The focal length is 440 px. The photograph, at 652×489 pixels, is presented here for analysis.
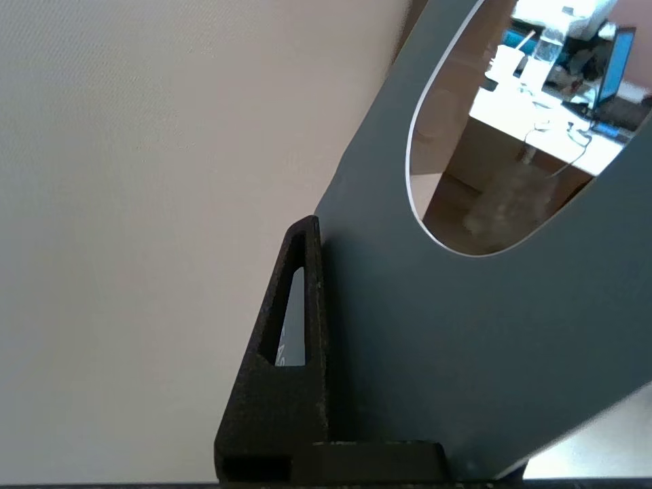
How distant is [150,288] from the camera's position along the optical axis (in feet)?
0.978

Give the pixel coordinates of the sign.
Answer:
(481, 339)

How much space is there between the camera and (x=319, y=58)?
0.852 ft

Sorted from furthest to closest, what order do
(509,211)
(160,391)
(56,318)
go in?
(509,211)
(160,391)
(56,318)

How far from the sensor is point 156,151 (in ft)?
0.783

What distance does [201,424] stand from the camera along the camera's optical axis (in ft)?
1.466

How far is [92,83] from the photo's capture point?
0.200 m

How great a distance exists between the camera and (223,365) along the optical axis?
1.314 ft

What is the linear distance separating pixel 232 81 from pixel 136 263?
130 mm

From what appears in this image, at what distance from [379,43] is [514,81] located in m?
1.063

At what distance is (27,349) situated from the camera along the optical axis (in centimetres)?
27.2

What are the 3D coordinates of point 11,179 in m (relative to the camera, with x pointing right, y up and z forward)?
(-0.151, 0.031, 0.205)

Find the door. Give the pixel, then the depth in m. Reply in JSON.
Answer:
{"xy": [74, 204], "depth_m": 0.230}

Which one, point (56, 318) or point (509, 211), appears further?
point (509, 211)

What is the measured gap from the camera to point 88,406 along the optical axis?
0.338 meters

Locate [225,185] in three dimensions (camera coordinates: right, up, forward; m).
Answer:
(-0.064, 0.037, 0.279)

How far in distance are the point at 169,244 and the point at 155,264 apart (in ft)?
0.057

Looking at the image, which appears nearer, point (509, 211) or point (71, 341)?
point (71, 341)

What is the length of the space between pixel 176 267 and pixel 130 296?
0.036 meters
